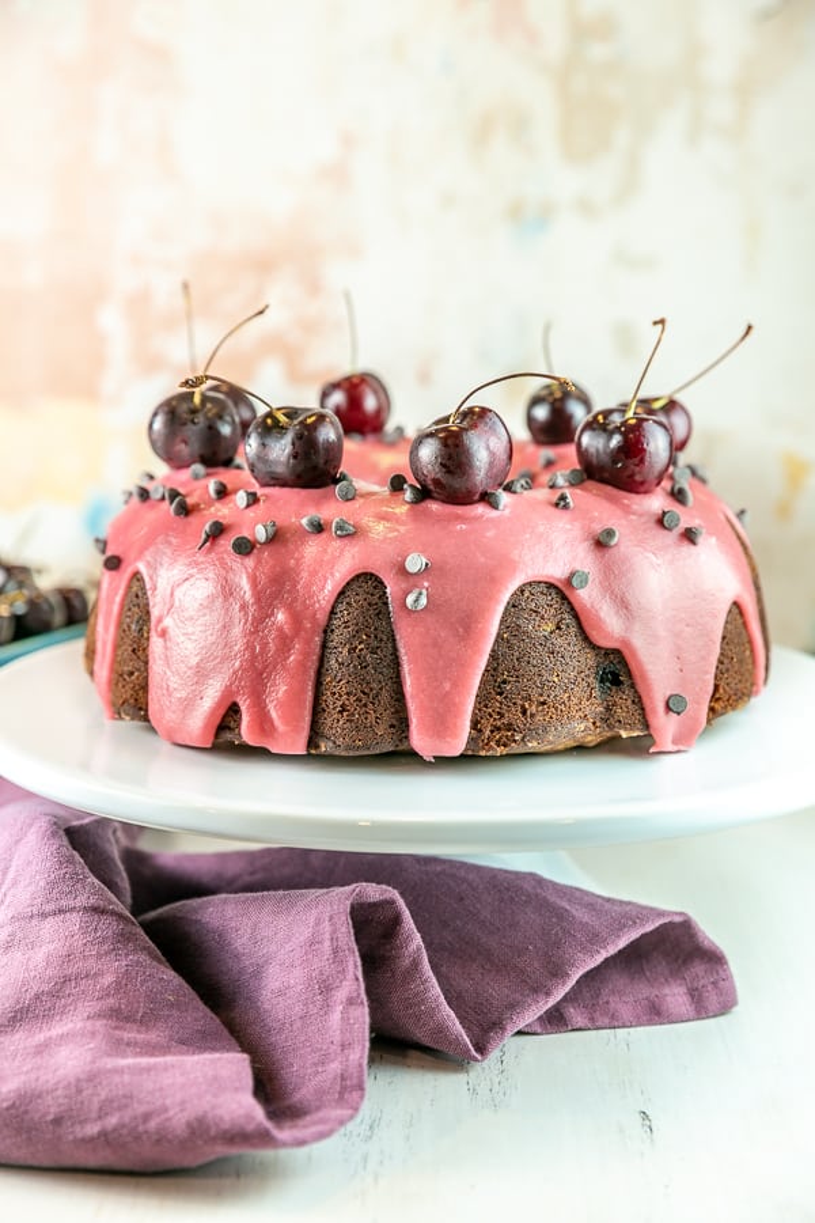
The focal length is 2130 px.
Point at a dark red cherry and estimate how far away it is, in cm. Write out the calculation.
Position in the image: (462, 455)
Opposite edges: (419, 484), (505, 427)
Span in pixels = sqrt((505 - 419)**2 + (484 - 427)**2) = 103 px
True span ~ 3.4 cm
Depth = focal length * true span / span in pixels = 2130 * 3.4 / 103 = 70.3 cm
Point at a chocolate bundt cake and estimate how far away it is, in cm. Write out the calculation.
Position in the image: (424, 612)
Opposite edges: (93, 617), (761, 612)
Span in pixels = sqrt((761 - 93)**2 + (617 - 612)**2) = 668 px
True span ~ 22.4 cm
Depth = focal length * true span / span in pixels = 2130 * 22.4 / 668 = 71.4 cm
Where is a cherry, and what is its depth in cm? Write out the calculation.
Position in the image: (626, 442)
Opposite edges: (614, 487), (662, 318)
Span in pixels = sqrt((662 - 614)**2 + (487 - 318)**2) = 176 px
True span ~ 6.1 cm
Depth = focal length * true span / span in pixels = 2130 * 6.1 / 176 = 73.8 cm
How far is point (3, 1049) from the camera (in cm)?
61.9
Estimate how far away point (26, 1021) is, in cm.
63.1
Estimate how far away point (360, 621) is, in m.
0.70
